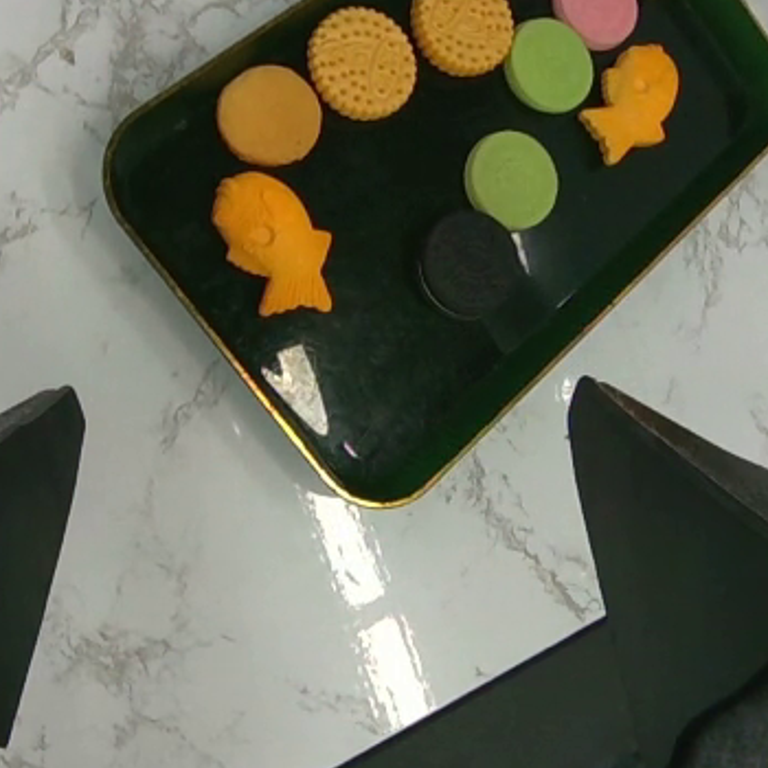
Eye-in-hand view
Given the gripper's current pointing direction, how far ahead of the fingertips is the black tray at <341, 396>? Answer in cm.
The fingertips would draw level with the black tray at <341, 396> after a forward move of 11 cm.
